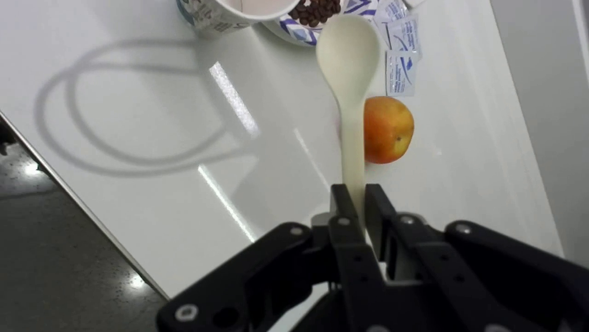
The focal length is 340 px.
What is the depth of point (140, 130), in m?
0.30
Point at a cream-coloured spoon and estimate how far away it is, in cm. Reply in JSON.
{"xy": [342, 69], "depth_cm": 18.7}
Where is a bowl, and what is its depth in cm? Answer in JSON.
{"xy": [301, 35], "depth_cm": 32.0}
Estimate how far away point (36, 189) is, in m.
1.03
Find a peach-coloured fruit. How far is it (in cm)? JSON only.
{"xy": [389, 126], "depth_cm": 35.8}
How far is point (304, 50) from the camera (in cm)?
37.0
